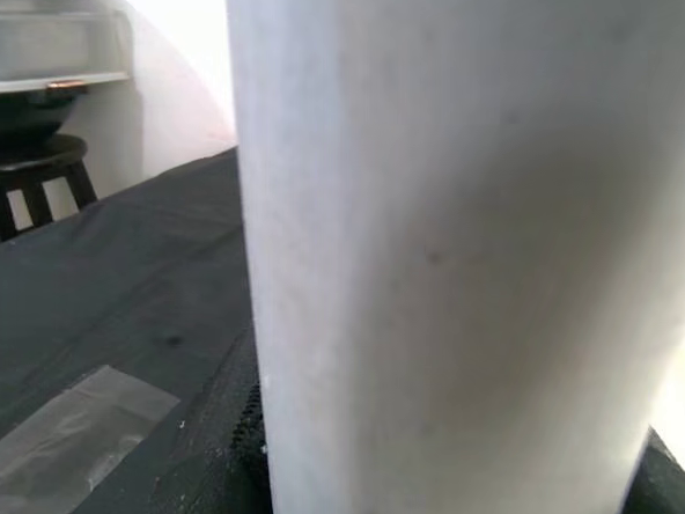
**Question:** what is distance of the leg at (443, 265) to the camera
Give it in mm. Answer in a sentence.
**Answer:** It's about 47 mm away.

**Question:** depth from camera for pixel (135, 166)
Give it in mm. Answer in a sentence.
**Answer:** It's 837 mm away.

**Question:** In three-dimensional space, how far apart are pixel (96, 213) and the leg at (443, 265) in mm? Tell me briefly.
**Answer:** 422 mm

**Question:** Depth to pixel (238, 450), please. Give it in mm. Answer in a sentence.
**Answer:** The camera is 62 mm from pixel (238, 450).

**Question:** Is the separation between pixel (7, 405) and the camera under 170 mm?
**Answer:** No

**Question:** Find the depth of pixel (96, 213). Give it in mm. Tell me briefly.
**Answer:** 405 mm from the camera.

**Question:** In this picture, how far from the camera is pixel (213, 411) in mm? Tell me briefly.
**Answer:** Roughly 67 mm from the viewpoint.

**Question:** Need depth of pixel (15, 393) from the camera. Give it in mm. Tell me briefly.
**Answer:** Close to 232 mm.

